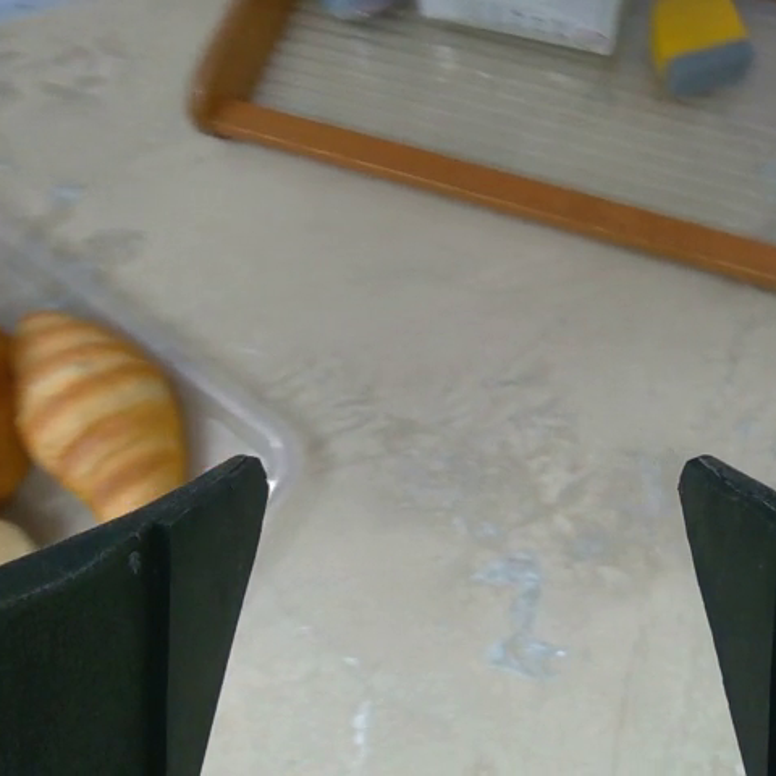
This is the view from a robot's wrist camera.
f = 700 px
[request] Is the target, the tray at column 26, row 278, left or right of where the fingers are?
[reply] left
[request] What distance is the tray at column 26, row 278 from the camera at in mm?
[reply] around 397 mm
